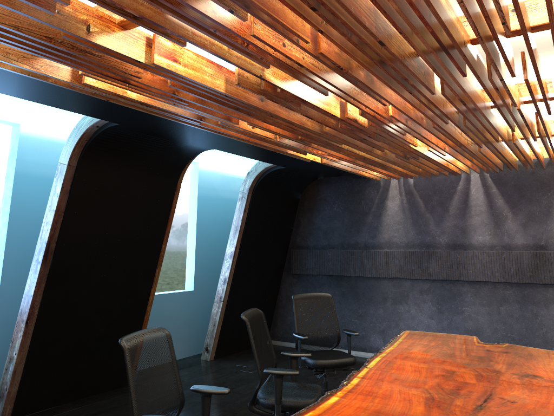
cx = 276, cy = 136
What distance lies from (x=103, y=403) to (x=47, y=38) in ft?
15.5

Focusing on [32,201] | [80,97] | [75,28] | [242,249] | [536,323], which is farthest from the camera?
[242,249]

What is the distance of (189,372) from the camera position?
6880mm

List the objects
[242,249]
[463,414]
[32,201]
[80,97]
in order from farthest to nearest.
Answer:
1. [242,249]
2. [32,201]
3. [80,97]
4. [463,414]

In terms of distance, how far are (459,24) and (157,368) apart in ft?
9.72

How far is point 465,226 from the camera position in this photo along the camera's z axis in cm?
747

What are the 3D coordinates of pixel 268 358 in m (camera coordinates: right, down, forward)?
(-0.08, 2.01, 4.30)

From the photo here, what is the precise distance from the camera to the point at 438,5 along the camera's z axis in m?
2.35

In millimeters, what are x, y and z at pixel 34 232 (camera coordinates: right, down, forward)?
(-3037, 1202, 5952)

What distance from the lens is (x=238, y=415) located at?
517 centimetres

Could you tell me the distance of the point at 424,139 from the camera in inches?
206

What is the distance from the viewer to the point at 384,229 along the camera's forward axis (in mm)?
8165

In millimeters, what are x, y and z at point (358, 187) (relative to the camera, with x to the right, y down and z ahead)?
(1480, 919, 8567)

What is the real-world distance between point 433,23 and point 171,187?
4653 mm

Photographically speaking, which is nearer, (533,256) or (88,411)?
(88,411)

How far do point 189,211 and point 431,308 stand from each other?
438 centimetres

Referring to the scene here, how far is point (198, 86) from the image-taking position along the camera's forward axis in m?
3.41

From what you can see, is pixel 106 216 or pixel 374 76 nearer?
pixel 374 76

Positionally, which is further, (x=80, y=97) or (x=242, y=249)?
(x=242, y=249)

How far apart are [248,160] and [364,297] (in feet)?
11.8

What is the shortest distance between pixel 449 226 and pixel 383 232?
3.60 ft

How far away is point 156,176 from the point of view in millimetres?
6140

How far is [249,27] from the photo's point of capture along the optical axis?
8.74ft
